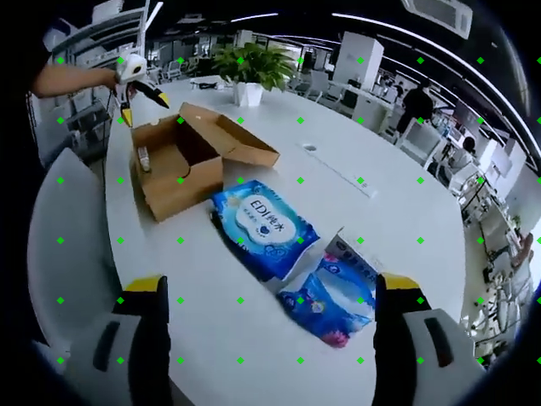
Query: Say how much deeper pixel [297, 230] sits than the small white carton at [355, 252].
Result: From the viewpoint, pixel [297, 230] is farther than the small white carton at [355, 252] by approximately 44 millimetres.
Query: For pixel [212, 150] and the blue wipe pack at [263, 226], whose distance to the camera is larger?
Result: Of pixel [212, 150] and the blue wipe pack at [263, 226], the camera is farther from pixel [212, 150].
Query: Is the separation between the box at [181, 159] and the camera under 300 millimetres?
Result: No.
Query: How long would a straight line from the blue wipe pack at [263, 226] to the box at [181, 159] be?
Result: Straight-line distance, the blue wipe pack at [263, 226] to the box at [181, 159]: 313 millimetres.
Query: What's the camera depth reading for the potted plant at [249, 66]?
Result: The potted plant at [249, 66] is at a depth of 580 millimetres.
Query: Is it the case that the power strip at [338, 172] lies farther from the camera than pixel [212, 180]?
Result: Yes.
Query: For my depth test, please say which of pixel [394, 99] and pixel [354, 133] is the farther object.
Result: Between pixel [394, 99] and pixel [354, 133], the object deeper in the scene is pixel [394, 99].
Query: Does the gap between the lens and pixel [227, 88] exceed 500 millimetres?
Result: Yes.
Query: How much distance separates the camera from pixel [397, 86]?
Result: The camera depth at pixel [397, 86] is 3675 millimetres.
